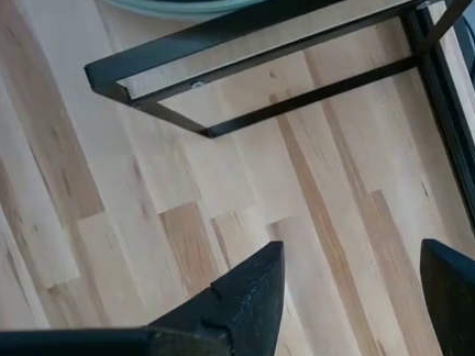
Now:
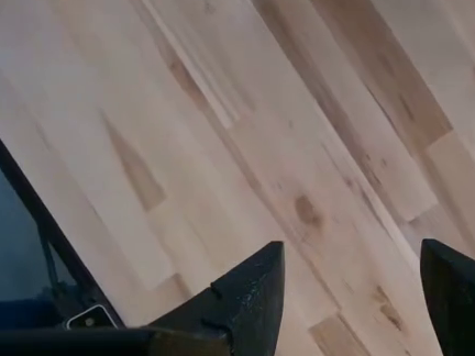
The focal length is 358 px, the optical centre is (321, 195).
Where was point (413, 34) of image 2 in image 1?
[86, 117]
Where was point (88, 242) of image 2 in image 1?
out of view
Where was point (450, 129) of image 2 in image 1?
[102, 209]
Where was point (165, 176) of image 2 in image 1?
out of view
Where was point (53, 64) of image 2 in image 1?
out of view
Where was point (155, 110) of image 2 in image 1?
out of view
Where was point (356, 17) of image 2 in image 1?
[36, 85]
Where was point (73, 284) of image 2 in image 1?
out of view
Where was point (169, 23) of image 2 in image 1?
out of view
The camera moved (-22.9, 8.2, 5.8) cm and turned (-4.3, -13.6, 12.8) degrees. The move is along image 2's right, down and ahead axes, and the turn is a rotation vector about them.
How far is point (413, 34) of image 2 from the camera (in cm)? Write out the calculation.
Match in image 1: (86, 117)
Lens distortion: small
Corrected for the turn = (86, 117) rotated by (4.3, 13.6, -12.8) degrees = (178, 139)
Shift in x = 178 - 413 = -235 px
Pixels from centre = 178 - 321 = -143 px
Depth = (focal length × move right - pixels from centre × move ahead) / shift = (358 × (-22.9) - (-143) × 5.8) / (-235) = (-8198.2 - (-829.4)) / (-235) = -7368.8 / (-235) = 31.4 cm
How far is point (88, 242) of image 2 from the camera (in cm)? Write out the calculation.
Match in image 1: out of view, so can't triangulate
Depth by eye ≈ 39.3 cm
